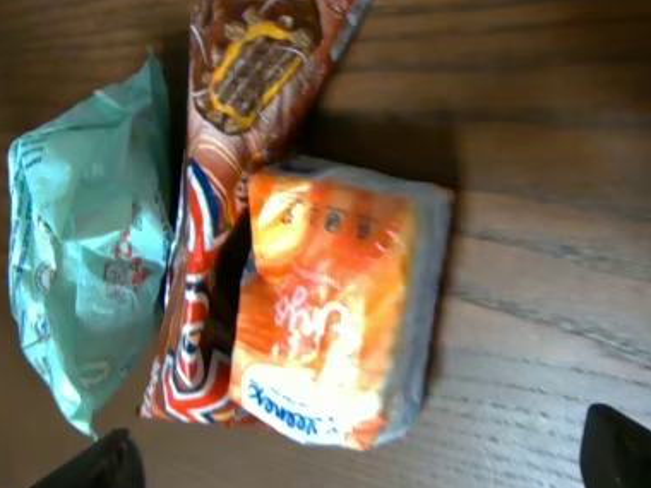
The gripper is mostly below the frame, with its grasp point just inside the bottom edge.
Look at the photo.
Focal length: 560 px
1. What's the vertical misalignment between the gripper heading and the green packet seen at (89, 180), seen in the wrist cam?
up by 3.0 cm
2. What's the horizontal offset of the green packet from the tool tip in this view?
left by 6.9 cm
3. Is the green packet still farther away than 17 cm along the line the tool tip is pointing?
nope
